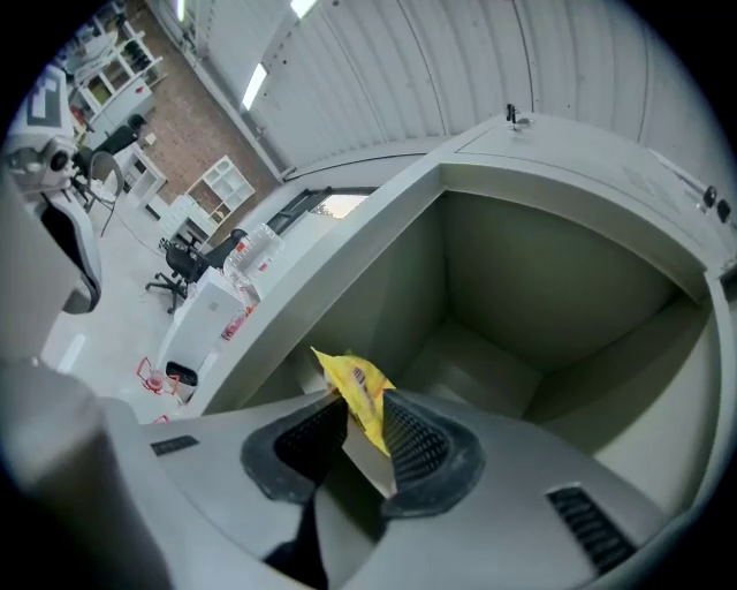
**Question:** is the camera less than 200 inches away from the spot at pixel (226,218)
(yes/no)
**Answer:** yes

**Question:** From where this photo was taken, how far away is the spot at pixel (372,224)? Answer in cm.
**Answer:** roughly 11.3 centimeters

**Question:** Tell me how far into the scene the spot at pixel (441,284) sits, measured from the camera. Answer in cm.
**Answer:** roughly 30.8 centimeters

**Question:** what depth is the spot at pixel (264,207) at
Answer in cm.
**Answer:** roughly 302.8 centimeters

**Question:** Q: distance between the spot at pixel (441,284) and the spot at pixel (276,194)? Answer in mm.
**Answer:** roughly 4171 millimeters

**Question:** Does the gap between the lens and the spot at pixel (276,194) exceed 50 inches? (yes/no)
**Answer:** yes

